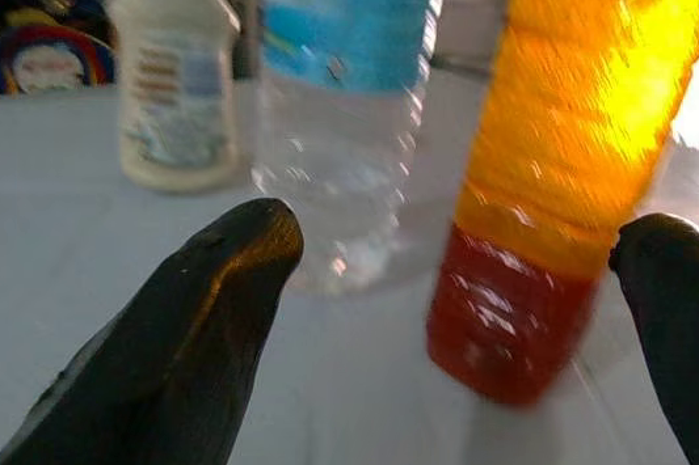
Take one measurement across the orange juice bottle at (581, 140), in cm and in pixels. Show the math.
Real span ≈ 4.7 cm
Edges: (486, 106), (653, 167)
Span in the image = √((653 - 486)² + (167 - 106)²) = 178 px
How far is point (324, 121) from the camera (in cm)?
17.4
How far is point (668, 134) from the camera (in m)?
0.136
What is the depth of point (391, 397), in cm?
17.2
